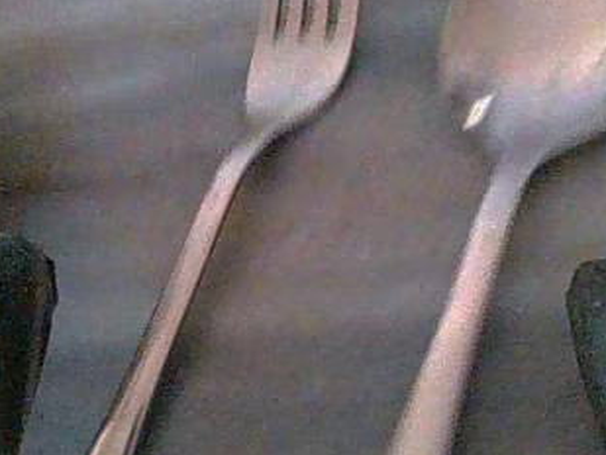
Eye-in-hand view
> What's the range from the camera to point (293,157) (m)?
0.142 m.
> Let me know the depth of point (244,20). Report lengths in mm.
169 mm.
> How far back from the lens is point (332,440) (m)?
0.108 m.
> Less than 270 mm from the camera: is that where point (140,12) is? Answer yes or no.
Yes.
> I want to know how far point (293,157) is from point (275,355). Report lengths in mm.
40 mm.
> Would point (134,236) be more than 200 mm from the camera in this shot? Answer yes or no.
No.
